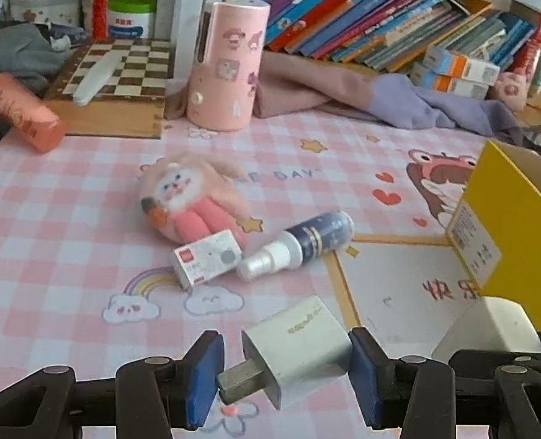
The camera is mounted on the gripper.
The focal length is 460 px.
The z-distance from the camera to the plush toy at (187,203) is 0.372m.
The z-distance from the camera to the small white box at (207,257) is 0.348m.
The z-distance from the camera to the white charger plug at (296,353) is 0.128m.
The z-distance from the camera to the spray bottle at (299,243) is 0.366m.
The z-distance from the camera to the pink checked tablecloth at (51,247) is 0.352m.
